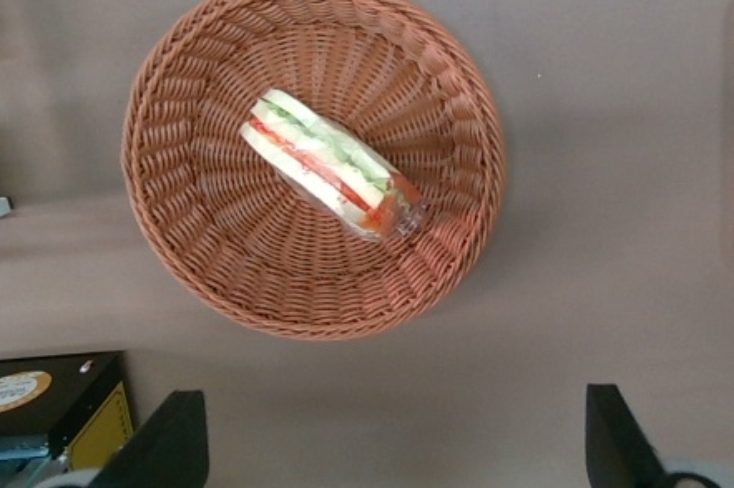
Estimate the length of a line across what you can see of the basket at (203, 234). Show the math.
Actual size ≈ 29.5 cm
Edge pixels: (122, 156), (504, 156)
Apparent size = 504 − 122 = 382 px
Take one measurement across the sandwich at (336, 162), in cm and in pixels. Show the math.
Actual size ≈ 5.2 cm
Edge pixels: (311, 195), (356, 138)
Apparent size = √((356 − 311)² + (195 − 138)²) = 73 px
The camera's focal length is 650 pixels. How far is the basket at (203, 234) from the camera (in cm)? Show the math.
Distance = focal length × actual size / apparent size = 650 × 29.5 / 382 = 50.2 cm
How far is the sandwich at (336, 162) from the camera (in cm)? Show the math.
Distance = focal length × actual size / apparent size = 650 × 5.2 / 73 = 46.3 cm
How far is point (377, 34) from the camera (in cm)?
52.1
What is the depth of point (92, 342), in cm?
58.9
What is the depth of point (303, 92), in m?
0.521
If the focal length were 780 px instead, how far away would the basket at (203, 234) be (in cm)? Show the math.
Distance = focal length × actual size / apparent size = 780 × 29.5 / 382 = 60.2 cm
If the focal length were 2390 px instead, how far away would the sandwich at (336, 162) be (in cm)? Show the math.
Distance = focal length × actual size / apparent size = 2390 × 5.2 / 73 = 170.2 cm
